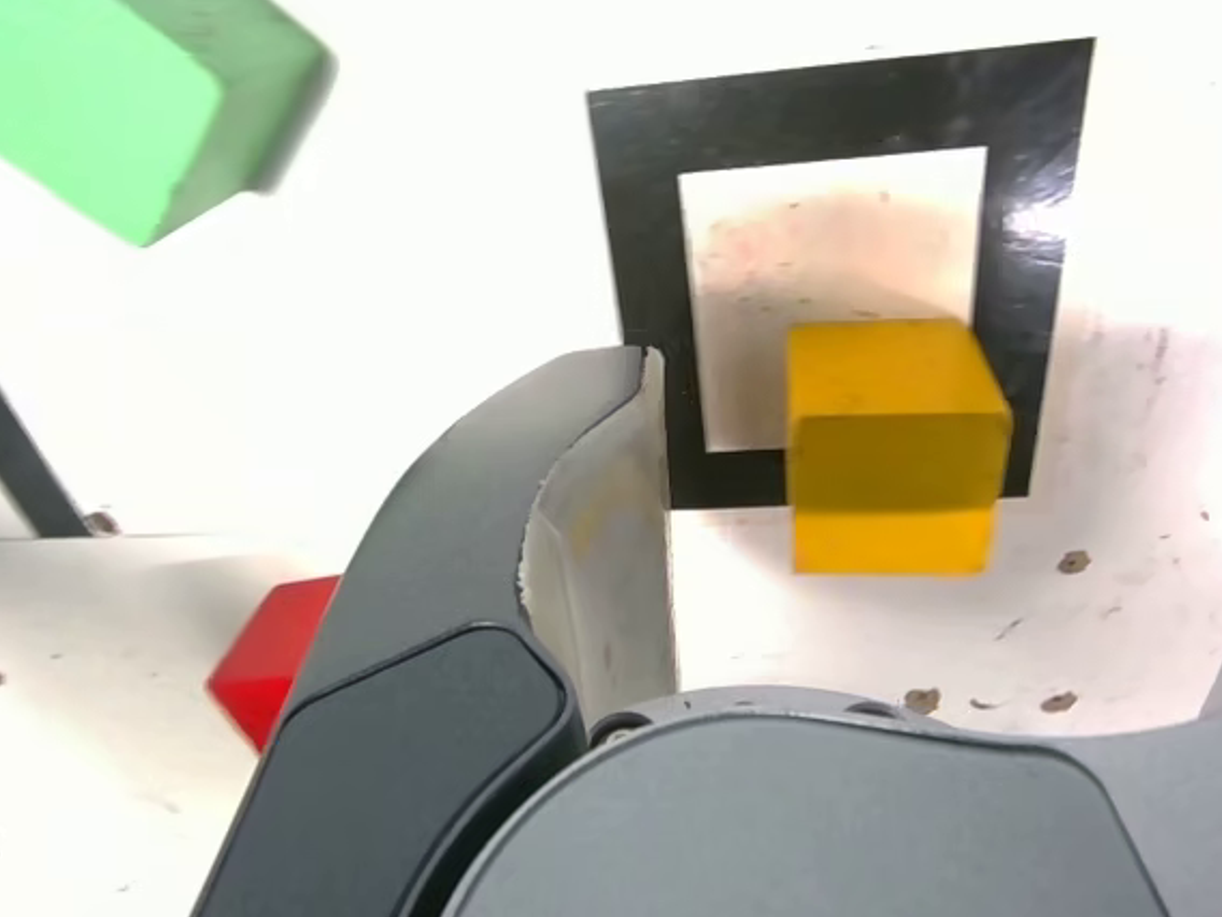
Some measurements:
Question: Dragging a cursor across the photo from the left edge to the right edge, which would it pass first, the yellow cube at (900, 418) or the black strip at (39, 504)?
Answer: The black strip.

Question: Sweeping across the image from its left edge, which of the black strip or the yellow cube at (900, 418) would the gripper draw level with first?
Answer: The black strip.

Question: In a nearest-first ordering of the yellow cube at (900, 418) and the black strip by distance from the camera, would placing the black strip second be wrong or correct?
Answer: Correct.

